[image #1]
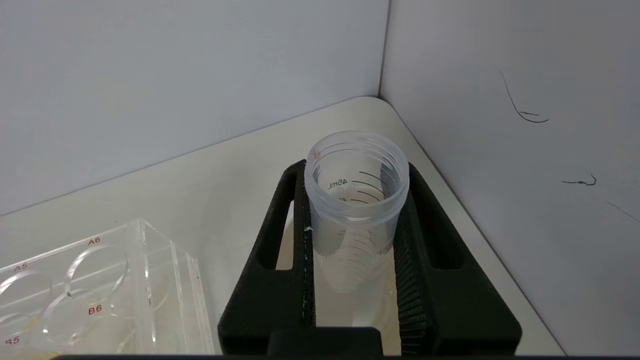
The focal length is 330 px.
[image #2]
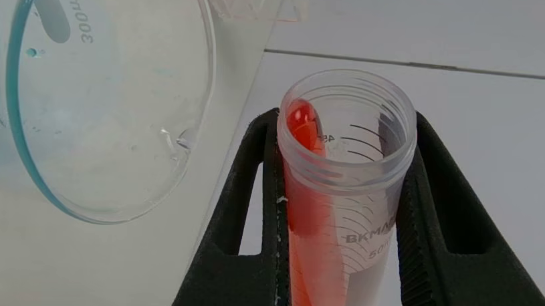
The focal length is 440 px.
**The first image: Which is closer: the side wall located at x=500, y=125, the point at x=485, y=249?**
side wall located at x=500, y=125

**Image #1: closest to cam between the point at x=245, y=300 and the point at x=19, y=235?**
point at x=245, y=300

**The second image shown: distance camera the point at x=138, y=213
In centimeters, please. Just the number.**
30.1

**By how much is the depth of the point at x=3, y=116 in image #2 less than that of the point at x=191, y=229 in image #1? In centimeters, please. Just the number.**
5.4

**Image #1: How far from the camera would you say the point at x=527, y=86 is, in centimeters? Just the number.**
15.3

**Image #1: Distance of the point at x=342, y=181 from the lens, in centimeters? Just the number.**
12.7

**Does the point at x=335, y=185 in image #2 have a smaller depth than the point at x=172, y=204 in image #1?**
yes

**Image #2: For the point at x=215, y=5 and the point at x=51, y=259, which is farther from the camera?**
point at x=215, y=5

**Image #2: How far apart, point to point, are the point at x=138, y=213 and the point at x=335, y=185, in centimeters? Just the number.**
23.1

